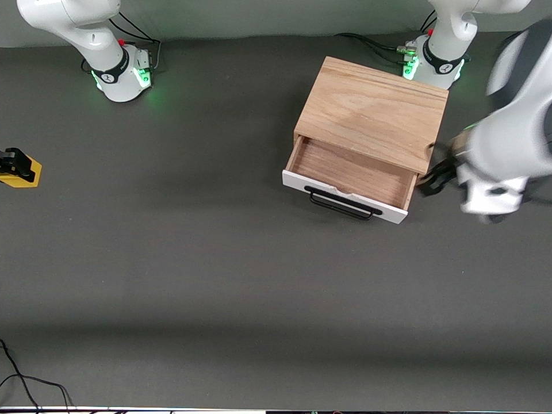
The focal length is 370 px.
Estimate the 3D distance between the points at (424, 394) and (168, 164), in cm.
95.4
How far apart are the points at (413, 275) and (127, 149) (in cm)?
94.7
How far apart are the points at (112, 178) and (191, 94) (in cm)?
37.9
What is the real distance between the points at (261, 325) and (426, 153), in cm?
61.2
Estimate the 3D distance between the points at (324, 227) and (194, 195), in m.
0.40
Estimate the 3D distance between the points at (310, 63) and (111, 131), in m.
0.70
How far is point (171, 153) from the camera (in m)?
1.19
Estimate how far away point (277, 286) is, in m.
1.03
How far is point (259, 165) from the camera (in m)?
1.16
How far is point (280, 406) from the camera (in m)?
0.93
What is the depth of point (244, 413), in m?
0.93
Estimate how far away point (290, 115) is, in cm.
121.1
